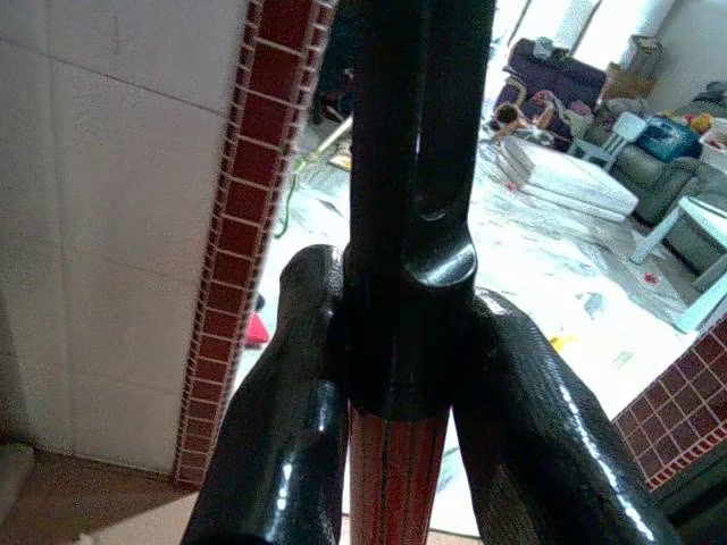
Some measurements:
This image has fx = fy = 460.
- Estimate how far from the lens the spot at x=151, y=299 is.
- 62.9 centimeters
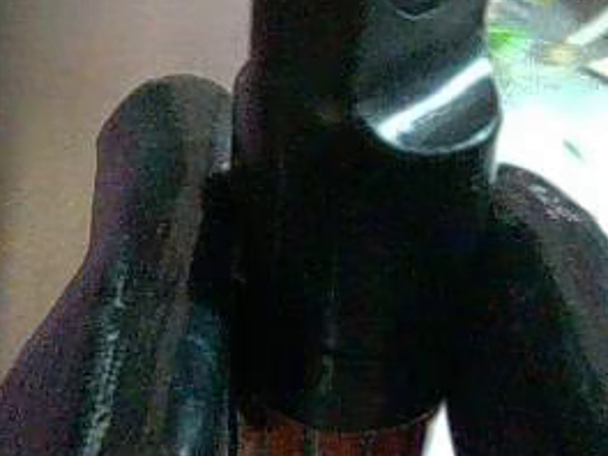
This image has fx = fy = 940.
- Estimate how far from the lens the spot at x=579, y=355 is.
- 6.7 centimeters
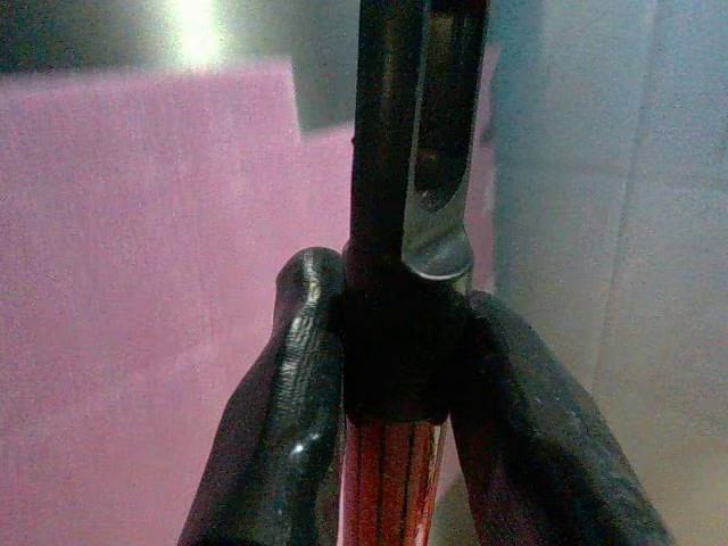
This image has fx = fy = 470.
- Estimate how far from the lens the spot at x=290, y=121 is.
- 23.4 centimeters
